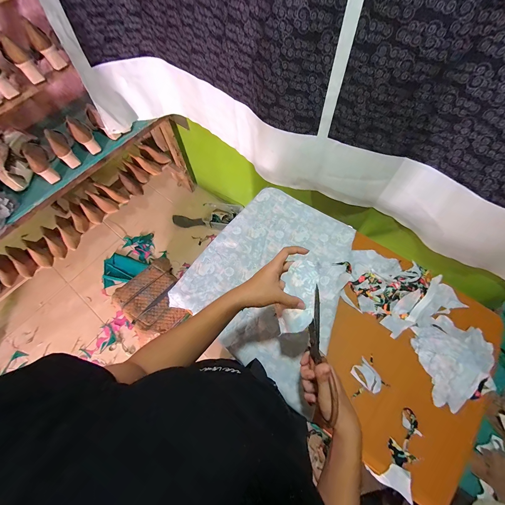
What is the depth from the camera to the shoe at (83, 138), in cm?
99.4
